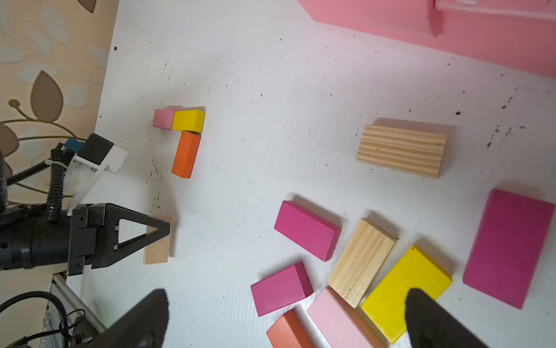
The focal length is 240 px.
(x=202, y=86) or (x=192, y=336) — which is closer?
(x=192, y=336)

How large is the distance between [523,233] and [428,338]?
11.1 centimetres

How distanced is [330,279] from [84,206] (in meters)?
0.28

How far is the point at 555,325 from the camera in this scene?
0.14m

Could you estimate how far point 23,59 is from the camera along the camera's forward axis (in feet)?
1.85

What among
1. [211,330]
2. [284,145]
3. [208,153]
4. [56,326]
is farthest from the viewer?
[56,326]

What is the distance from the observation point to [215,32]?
0.36 meters

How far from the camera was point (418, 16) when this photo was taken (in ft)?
0.46

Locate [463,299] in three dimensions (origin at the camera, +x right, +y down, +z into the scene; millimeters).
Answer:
(126, 80, 163)

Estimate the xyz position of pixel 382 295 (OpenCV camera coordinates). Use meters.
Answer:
(0.078, 0.084, 0.179)

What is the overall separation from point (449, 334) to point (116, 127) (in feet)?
2.03

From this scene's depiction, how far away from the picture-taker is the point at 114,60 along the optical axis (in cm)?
58.9

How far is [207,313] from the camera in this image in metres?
0.29

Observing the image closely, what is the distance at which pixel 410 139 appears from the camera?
18.1 cm

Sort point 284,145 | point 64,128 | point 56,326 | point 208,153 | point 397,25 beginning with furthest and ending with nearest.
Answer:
point 64,128 → point 56,326 → point 208,153 → point 284,145 → point 397,25

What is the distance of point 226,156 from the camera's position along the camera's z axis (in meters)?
0.31

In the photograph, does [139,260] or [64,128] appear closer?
[139,260]

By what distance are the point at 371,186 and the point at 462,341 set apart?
14.3 centimetres

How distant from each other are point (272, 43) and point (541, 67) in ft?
0.80

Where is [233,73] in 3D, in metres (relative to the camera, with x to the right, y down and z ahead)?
(-0.060, -0.128, 0.326)

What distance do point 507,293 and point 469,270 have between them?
0.02 m

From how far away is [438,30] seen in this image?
6.00 inches

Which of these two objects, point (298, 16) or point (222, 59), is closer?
point (298, 16)
